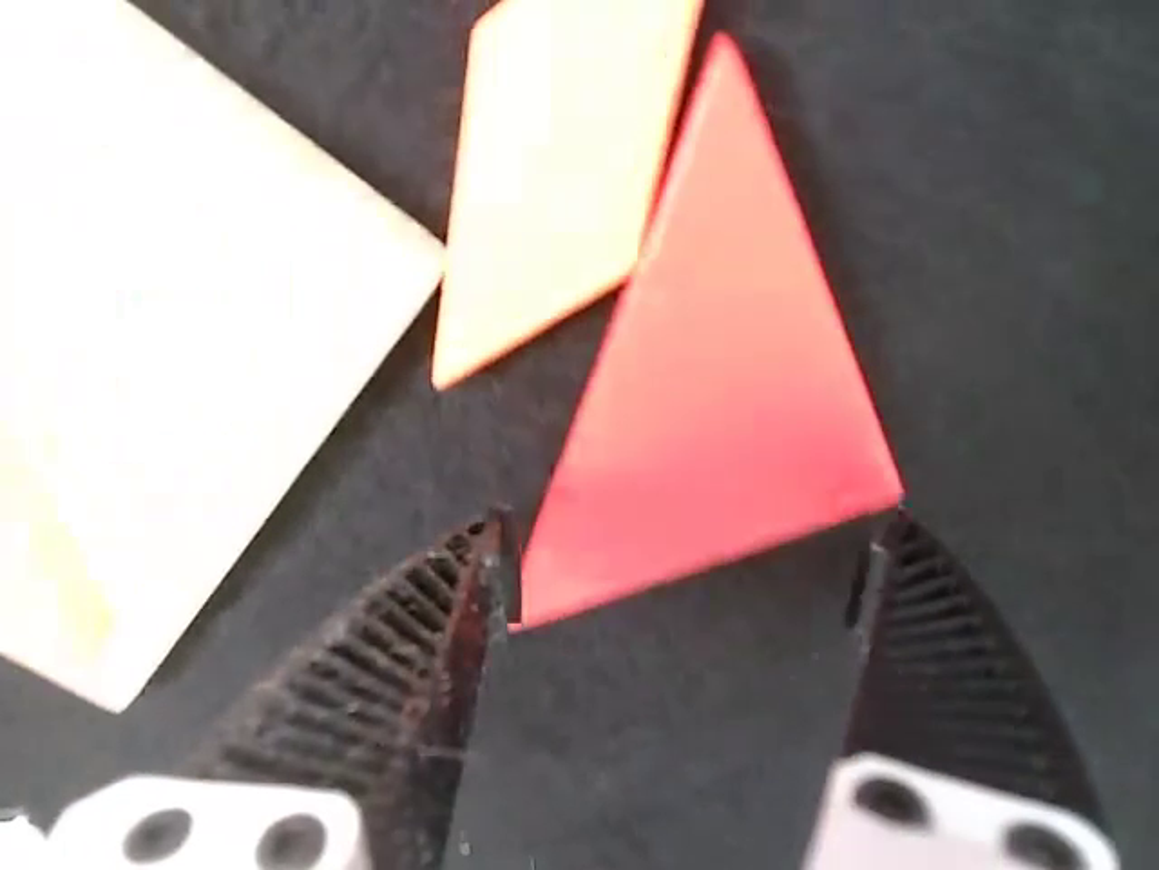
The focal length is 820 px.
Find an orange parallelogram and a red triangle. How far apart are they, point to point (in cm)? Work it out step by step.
Orange parallelogram: at (553, 173), depth ≈ 10.8 cm
Red triangle: at (718, 397), depth ≈ 12.5 cm
Offset in the image plane ≈ 3.8 cm
Depth offset = 12.5 - 10.8 = 1.7 cm
Straight-line distance = sqrt(offset in the image plane^2 + depth offset^2) = sqrt(3.8^2 + 1.7^2) = 4.2 cm
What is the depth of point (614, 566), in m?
0.143
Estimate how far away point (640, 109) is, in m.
0.104
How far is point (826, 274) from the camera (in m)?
0.119
